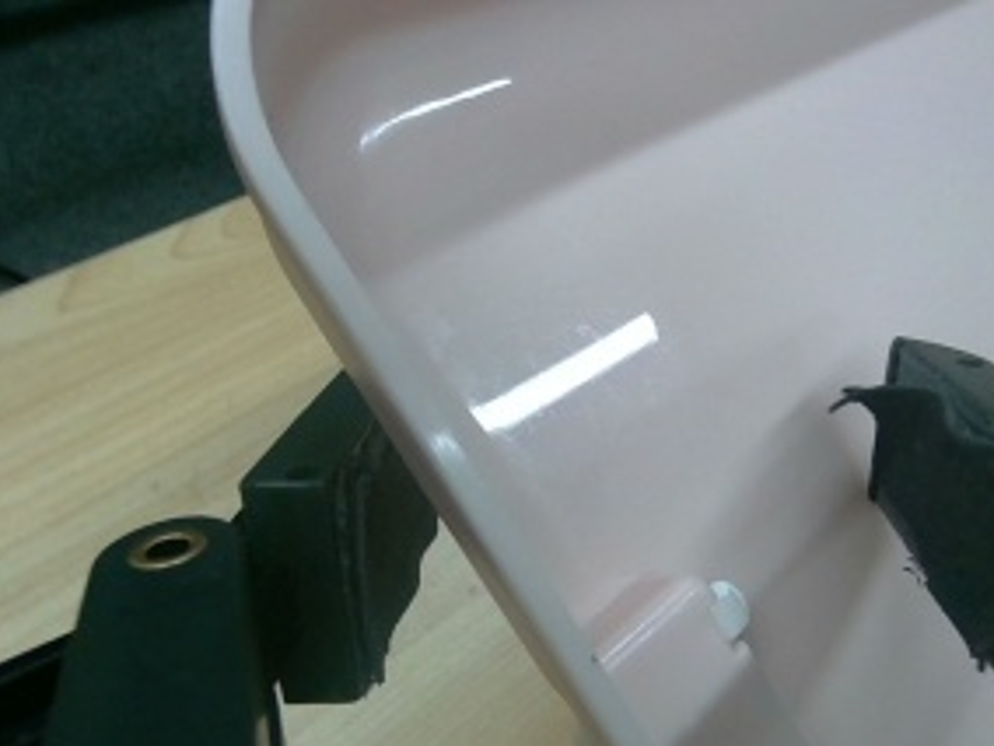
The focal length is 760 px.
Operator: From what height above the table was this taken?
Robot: The camera is at 22.2 cm.
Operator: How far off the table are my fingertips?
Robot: The drop is 13.8 cm.
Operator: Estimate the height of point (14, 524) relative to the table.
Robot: Its height is 0.0 cm.
